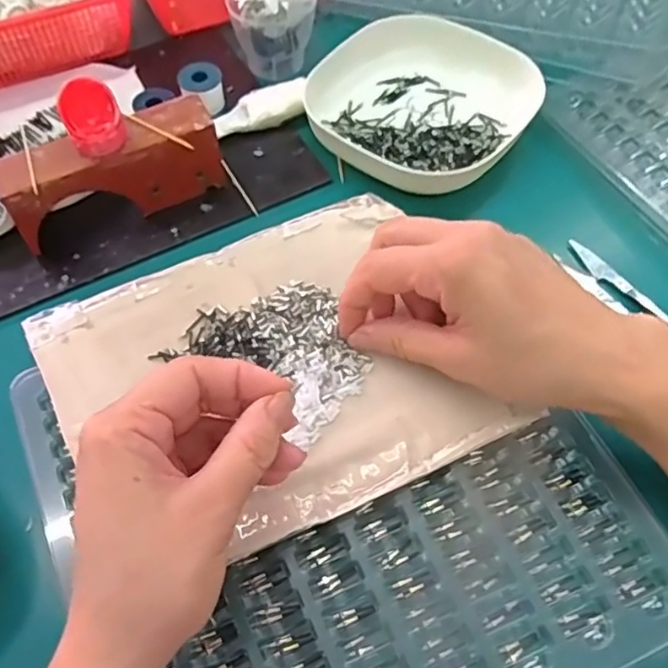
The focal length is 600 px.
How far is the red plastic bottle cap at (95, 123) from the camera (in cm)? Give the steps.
Edge pixels: (73, 79), (112, 155)
Physical size ≈ 4.9 cm
Size in pixels = √((112 - 73)² + (155 - 79)²) = 85 px
Distance = focal length · physical size / size in pixels = 600 · 4.9 / 85 = 34.6 cm
